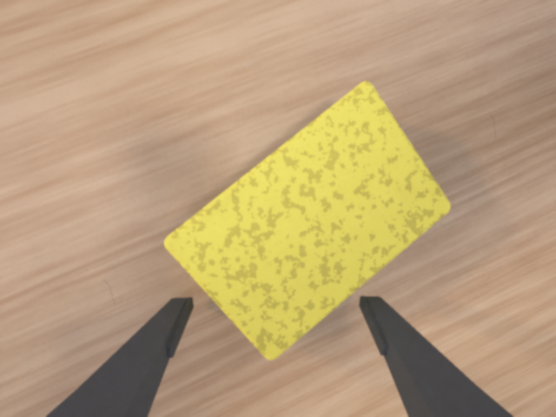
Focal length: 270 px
the sponge at <311, 222> depth estimate ... 0.099 m
point <518, 128> z-depth ... 0.144 m
point <120, 132> z-depth ... 0.117 m
point <422, 288> range from camera ... 0.145 m
lens-to-point <543, 354> distance ... 0.160 m
point <282, 41> range from camera ... 0.123 m
